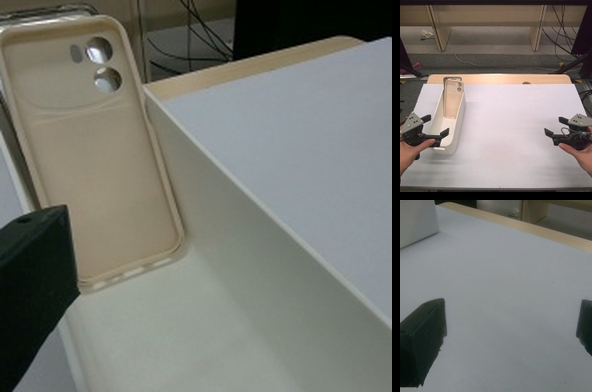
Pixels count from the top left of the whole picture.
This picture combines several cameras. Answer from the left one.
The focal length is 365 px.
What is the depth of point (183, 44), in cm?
216.2
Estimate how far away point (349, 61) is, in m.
0.561
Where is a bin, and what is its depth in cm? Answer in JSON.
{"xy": [270, 242], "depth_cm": 17.2}
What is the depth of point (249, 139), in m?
0.384
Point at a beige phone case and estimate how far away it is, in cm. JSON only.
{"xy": [94, 148], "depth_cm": 24.6}
